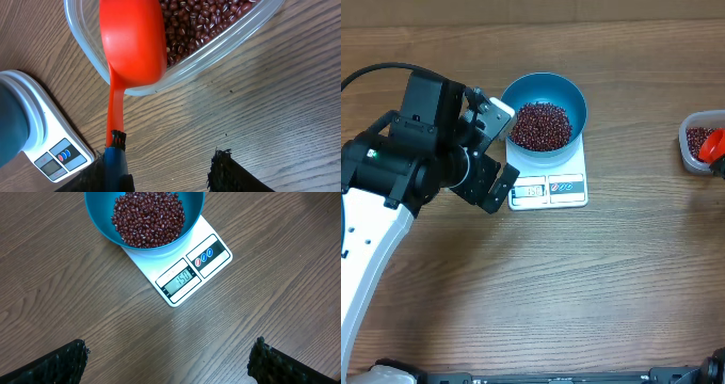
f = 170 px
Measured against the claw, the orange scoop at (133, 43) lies left.
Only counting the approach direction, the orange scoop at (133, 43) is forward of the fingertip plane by 3.8 cm.
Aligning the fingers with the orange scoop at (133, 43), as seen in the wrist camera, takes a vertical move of 5.6 cm up.
